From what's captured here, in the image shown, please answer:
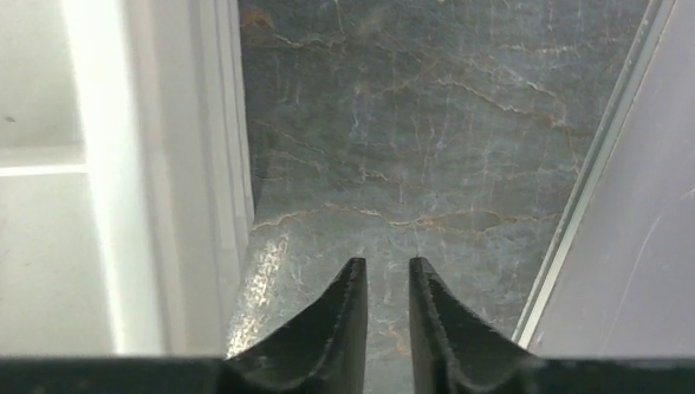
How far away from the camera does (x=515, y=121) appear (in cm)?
36.4

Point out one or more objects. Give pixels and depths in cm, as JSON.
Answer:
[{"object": "desk", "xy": [416, 101], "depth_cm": 35.6}]

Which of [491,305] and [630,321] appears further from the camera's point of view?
[491,305]

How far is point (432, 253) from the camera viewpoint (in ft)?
1.234

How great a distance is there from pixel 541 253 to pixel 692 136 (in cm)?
13.3

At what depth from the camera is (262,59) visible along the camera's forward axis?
0.343m

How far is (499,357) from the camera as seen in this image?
7.6cm

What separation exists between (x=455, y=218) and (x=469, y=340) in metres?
0.295

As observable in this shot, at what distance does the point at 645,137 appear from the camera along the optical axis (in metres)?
0.366

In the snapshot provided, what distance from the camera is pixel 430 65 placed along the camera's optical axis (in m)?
0.352

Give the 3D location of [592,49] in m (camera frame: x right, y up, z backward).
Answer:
(0.180, 0.108, -0.360)

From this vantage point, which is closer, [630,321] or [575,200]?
[630,321]

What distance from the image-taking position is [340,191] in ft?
1.188

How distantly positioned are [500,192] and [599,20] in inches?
5.63

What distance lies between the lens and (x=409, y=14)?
0.345 metres

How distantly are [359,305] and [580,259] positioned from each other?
32.4 cm

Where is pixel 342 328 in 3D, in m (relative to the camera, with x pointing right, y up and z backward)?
(-0.001, -0.024, -0.092)

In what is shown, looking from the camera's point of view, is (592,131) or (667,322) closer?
(667,322)
